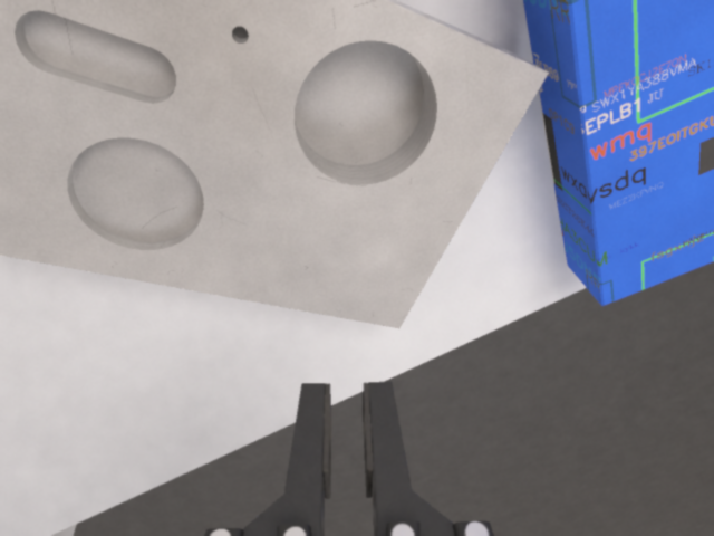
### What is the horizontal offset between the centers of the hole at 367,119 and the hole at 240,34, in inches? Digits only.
1.8

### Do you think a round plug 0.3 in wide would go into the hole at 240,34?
No.

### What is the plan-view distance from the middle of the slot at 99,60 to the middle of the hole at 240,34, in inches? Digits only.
1.5

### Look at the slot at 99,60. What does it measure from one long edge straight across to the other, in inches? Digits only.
0.6

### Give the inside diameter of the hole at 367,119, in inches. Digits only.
1.8

